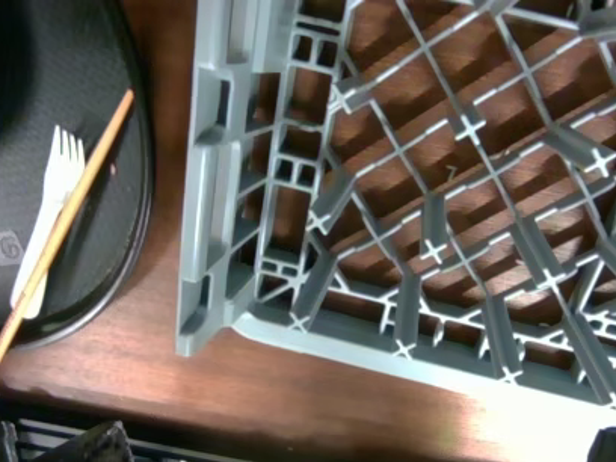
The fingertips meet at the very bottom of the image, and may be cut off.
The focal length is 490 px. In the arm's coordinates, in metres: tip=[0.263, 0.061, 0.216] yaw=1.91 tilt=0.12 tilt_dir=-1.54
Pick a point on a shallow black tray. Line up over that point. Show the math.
Shallow black tray: at (58, 53)
Going straight down, the gripper lands at: (405, 189)
Gap right in the image: about -0.212 m
Gap up in the image: about 0.078 m
Image right, in the arm's axes = (cos(yaw), sin(yaw)) = (cos(1.91), sin(1.91)) = (-0.333, 0.943)
Image up, in the arm's axes = (-sin(yaw), cos(yaw)) = (-0.943, -0.333)
Move = gap right * image right + gap up * image up = -0.212 * (-0.333, 0.943) + 0.078 * (-0.943, -0.333) = (-0.003, -0.226) m
Target = tip + move = (0.263, 0.061) + (-0.003, -0.226) = (0.260, -0.165) m
Distance to move = sqrt((-0.003)^2 + (-0.226)^2) = 0.226 m
Lined up before the move (within 0.02 m)? 0.226 >= 0.02, so no
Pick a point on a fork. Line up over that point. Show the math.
Fork: at (68, 160)
Going straight down, the gripper lands at: (405, 189)
Gap right in the image: about -0.221 m
Gap up in the image: about 0.013 m
Image right, in the arm's axes = (cos(yaw), sin(yaw)) = (cos(1.91), sin(1.91)) = (-0.333, 0.943)
Image up, in the arm's axes = (-sin(yaw), cos(yaw)) = (-0.943, -0.333)
Move = gap right * image right + gap up * image up = -0.221 * (-0.333, 0.943) + 0.013 * (-0.943, -0.333) = (0.061, -0.213) m
Target = tip + move = (0.263, 0.061) + (0.061, -0.213) = (0.324, -0.152) m
Distance to move = sqrt(0.061^2 + (-0.213)^2) = 0.222 m
Lined up before the move (within 0.02 m)? 0.222 >= 0.02, so no
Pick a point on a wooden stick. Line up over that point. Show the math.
Wooden stick: at (65, 219)
Going straight down, the gripper lands at: (405, 189)
Gap right in the image: about -0.224 m
Gap up in the image: about -0.024 m
Image right, in the arm's axes = (cos(yaw), sin(yaw)) = (cos(1.91), sin(1.91)) = (-0.333, 0.943)
Image up, in the arm's axes = (-sin(yaw), cos(yaw)) = (-0.943, -0.333)
Move = gap right * image right + gap up * image up = -0.224 * (-0.333, 0.943) + (-0.024) * (-0.943, -0.333) = (0.097, -0.203) m
Target = tip + move = (0.263, 0.061) + (0.097, -0.203) = (0.360, -0.142) m
Distance to move = sqrt(0.097^2 + (-0.203)^2) = 0.225 m
Lined up before the move (within 0.02 m)? 0.225 >= 0.02, so no
